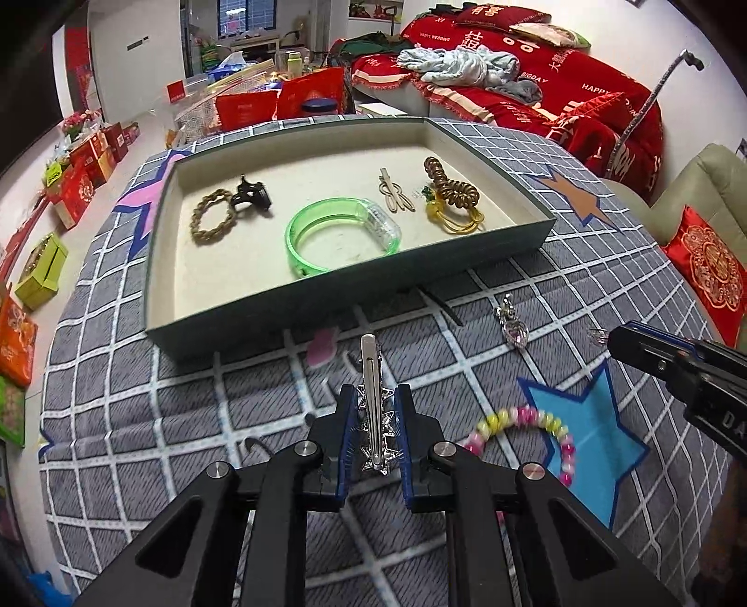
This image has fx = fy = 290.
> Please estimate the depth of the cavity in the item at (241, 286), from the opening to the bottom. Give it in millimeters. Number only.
33
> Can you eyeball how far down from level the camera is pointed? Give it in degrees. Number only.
54
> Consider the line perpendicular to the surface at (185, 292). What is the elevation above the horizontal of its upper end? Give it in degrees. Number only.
89
